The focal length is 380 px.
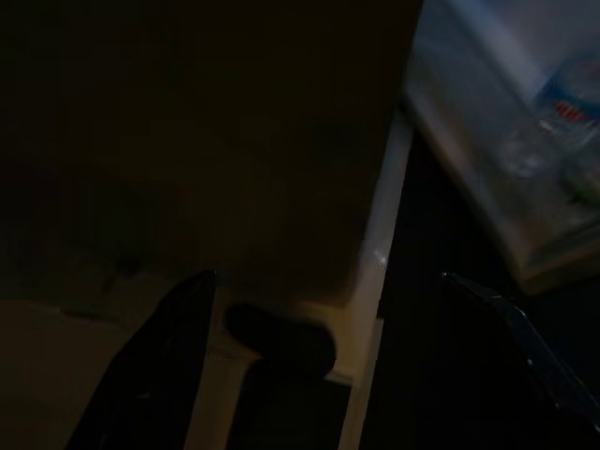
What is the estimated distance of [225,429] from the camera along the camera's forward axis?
66.6 centimetres

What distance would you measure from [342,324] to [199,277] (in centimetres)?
63.8

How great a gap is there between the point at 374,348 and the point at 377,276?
13.3cm

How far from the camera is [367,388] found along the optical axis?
67.0 cm

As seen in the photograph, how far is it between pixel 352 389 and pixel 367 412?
0.143 ft

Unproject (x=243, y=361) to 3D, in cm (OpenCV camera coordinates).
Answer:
(-11.1, 25.3, 69.9)

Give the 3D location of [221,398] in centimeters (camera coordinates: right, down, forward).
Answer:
(-14.7, 31.4, 68.2)

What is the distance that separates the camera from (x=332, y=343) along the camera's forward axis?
2.282 feet

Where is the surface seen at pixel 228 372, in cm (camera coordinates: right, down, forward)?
(-13.8, 27.2, 69.5)

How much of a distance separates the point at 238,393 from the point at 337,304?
0.783ft

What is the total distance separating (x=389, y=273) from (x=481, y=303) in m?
0.66

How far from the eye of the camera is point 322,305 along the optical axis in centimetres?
72.0

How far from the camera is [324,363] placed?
68.6cm

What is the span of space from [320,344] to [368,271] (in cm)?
16.6

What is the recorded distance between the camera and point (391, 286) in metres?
0.72

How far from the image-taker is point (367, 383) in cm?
67.3

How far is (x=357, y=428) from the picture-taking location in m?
0.65

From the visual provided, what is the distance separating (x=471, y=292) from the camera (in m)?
0.09
